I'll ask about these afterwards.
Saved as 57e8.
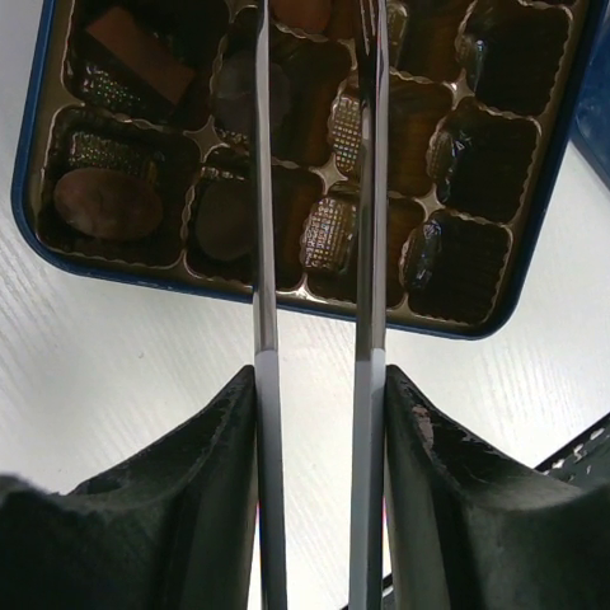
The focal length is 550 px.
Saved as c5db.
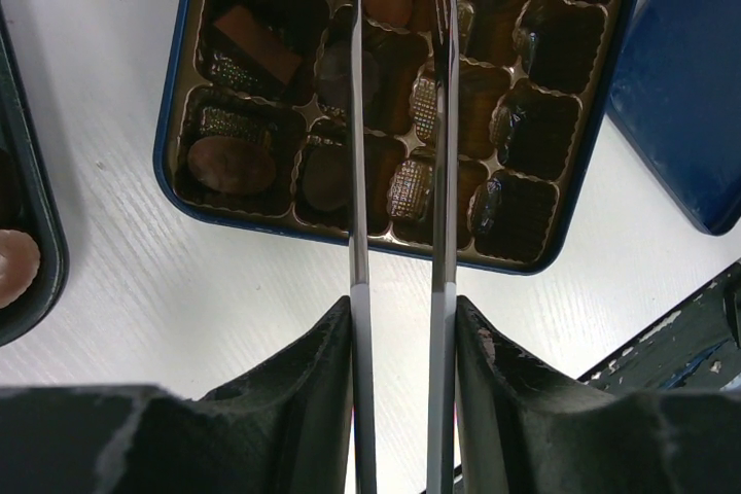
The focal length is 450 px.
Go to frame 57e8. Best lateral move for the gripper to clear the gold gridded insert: left.
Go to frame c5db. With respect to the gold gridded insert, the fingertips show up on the left side of the frame.
